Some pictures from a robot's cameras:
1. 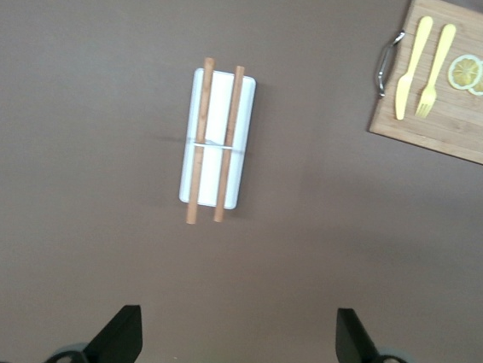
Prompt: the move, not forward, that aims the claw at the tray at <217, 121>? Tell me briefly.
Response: 58 millimeters to the left and 155 millimeters up, roughly.

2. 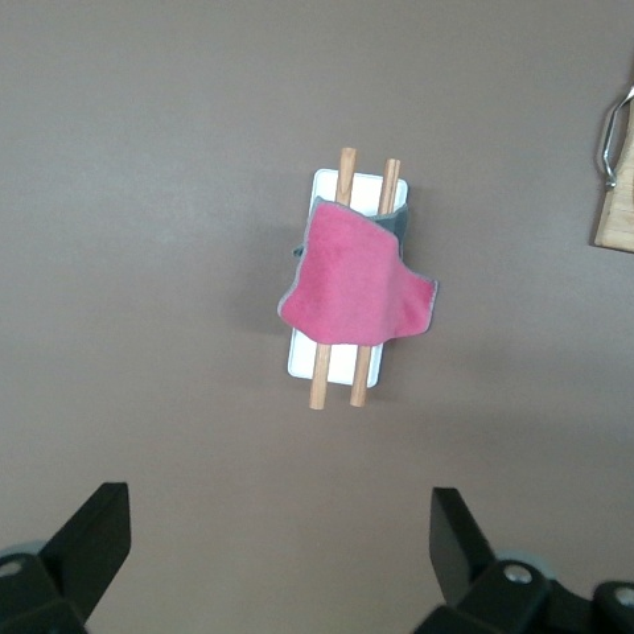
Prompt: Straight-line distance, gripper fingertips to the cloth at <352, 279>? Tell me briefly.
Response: 330 millimeters in a straight line.

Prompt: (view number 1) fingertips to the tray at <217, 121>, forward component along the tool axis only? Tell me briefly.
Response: Looks like 366 millimeters.

